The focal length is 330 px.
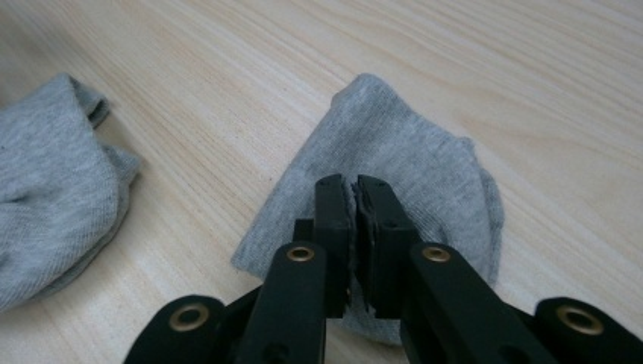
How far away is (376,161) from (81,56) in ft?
0.525

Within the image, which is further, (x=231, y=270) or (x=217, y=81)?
(x=217, y=81)

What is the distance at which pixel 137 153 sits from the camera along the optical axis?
13.7 centimetres

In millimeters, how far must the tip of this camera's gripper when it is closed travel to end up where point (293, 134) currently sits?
46

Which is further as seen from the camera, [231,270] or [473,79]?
[473,79]

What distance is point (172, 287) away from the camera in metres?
0.112

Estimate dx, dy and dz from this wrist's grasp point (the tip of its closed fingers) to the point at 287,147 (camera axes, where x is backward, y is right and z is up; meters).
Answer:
(-0.027, -0.023, 0.021)

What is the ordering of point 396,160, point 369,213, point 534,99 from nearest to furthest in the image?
point 369,213
point 396,160
point 534,99

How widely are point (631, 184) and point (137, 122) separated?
20.9 cm

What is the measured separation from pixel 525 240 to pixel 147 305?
0.445 ft

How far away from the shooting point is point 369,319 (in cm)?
8.6

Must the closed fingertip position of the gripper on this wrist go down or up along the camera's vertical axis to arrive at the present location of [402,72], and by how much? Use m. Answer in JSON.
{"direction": "up", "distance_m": 0.060}

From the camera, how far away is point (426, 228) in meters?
0.095

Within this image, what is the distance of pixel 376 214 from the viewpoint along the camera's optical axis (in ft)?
0.244

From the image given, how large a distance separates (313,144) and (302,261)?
0.041 m

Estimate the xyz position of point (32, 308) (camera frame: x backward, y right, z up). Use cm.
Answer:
(-10.9, -9.6, -4.2)

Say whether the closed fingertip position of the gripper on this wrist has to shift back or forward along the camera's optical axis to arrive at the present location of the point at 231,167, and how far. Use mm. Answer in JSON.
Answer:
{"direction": "forward", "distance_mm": 22}

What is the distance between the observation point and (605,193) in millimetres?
131

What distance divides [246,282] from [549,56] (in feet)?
0.594

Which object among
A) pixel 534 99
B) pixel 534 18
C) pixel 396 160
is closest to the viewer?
pixel 396 160

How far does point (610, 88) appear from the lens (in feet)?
0.515

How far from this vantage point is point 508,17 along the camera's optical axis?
181 mm

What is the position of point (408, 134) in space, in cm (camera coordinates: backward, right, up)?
(-10.9, 2.9, 1.6)

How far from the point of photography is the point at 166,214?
12.5cm

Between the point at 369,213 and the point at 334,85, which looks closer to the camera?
the point at 369,213

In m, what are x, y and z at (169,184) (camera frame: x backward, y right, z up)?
(-0.131, -0.060, -0.001)

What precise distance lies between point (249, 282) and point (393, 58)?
12.5 centimetres
